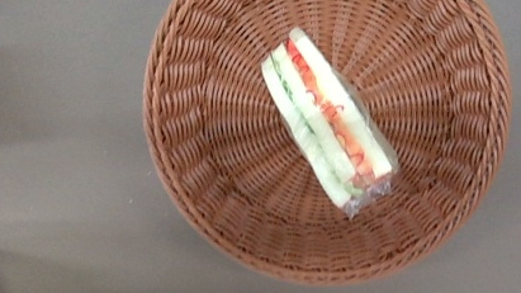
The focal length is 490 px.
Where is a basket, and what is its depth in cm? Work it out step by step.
Pixel: (387, 6)
Endpoints: (145, 98), (508, 98)
Size in pixels = 508 - 145 = 363 px
Physical size ≈ 28.6 cm
Depth = focal length × physical size / size in pixels = 490 × 28.6 / 363 = 38.6 cm
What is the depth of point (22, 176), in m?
0.482
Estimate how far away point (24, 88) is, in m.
0.450
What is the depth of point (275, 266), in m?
0.444
